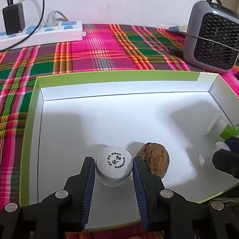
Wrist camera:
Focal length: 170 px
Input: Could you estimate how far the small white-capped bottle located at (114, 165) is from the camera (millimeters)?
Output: 111mm from the camera.
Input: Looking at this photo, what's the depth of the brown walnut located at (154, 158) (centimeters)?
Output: Somewhere near 12.1cm.
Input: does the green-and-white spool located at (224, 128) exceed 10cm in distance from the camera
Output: yes
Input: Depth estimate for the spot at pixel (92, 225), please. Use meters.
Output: The camera is 0.106m from the spot at pixel (92, 225).
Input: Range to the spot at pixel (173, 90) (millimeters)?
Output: It's roughly 214mm from the lens.
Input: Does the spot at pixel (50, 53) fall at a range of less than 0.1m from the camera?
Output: no
